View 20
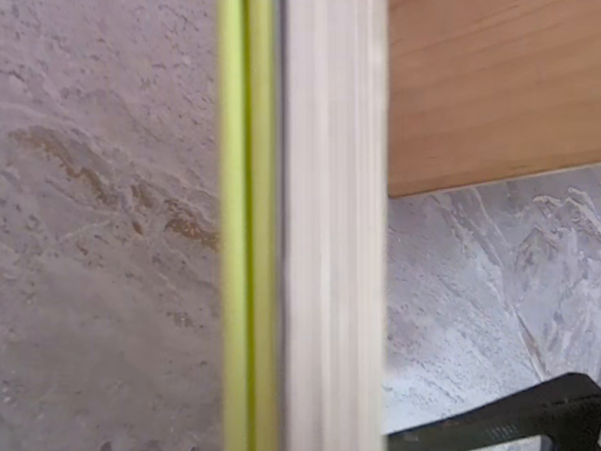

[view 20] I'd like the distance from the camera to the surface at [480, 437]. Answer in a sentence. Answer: As far as I can tell, the surface at [480, 437] is 18.8 cm from the camera.
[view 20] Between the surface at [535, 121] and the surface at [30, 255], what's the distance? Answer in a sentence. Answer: The straight-line distance between the surface at [535, 121] and the surface at [30, 255] is 18.4 cm.
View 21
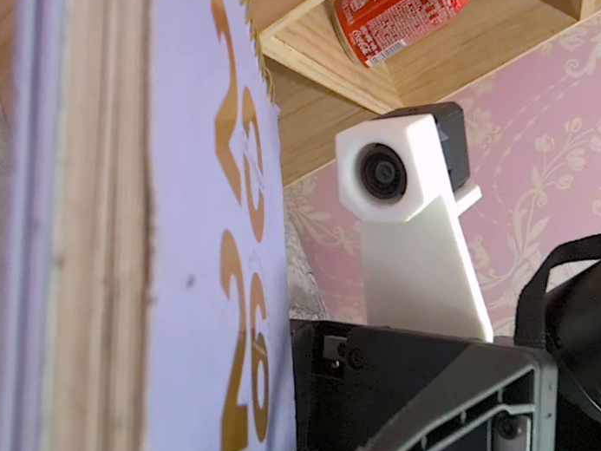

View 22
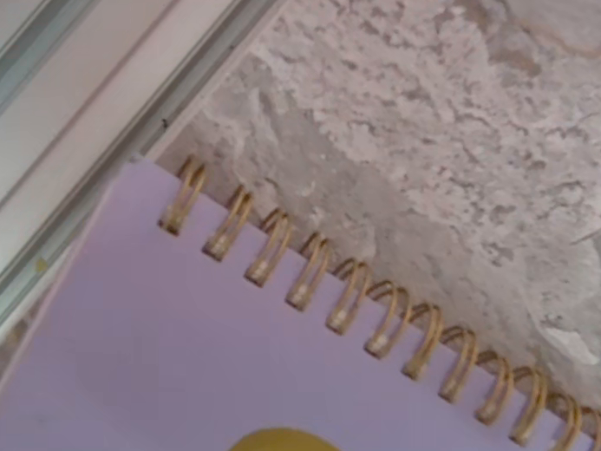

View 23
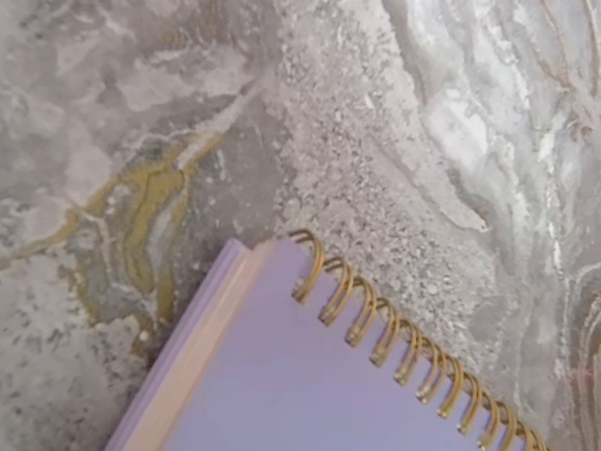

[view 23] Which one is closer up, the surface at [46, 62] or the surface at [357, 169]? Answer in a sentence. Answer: Of the surface at [46, 62] and the surface at [357, 169], the camera is closer to the surface at [46, 62].
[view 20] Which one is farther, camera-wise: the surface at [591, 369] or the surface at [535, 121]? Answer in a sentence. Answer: Between the surface at [591, 369] and the surface at [535, 121], the more distant from the lens is the surface at [591, 369].
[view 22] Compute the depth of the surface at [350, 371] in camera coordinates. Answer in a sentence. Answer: The estimated depth of the surface at [350, 371] from the camera is 10.9 cm.
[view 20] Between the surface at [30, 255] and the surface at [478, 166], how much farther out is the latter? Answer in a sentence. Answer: The offset in depth of the surface at [478, 166] relative to the surface at [30, 255] is 8.0 cm.
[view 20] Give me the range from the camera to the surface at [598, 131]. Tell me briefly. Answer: The depth of the surface at [598, 131] is 21.1 cm.
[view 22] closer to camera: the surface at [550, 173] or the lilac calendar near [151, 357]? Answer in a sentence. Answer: The nearer to the camera, of the surface at [550, 173] and the lilac calendar near [151, 357], is the lilac calendar near [151, 357].
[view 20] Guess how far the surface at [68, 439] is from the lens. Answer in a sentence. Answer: As far as I can tell, the surface at [68, 439] is 16.6 cm from the camera.
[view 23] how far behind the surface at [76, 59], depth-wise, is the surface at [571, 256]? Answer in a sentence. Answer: How much farther the surface at [571, 256] is than the surface at [76, 59] from the camera: 8.2 cm.
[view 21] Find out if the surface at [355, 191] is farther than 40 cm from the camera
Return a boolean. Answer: false
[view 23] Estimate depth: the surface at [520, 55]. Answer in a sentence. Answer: Looking through the camera, the surface at [520, 55] is about 16.2 cm away.
